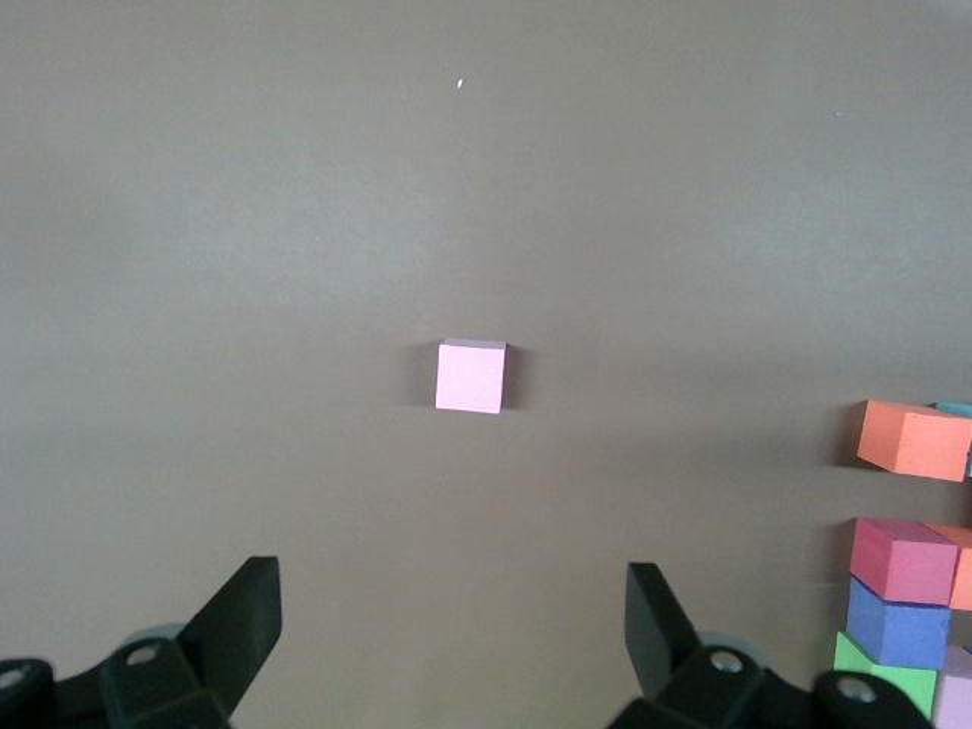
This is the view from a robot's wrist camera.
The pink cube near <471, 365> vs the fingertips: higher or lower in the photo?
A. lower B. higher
B
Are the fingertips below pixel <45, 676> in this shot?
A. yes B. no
B
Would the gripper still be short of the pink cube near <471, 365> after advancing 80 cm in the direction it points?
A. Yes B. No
B
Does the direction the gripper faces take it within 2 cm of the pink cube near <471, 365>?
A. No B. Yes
A
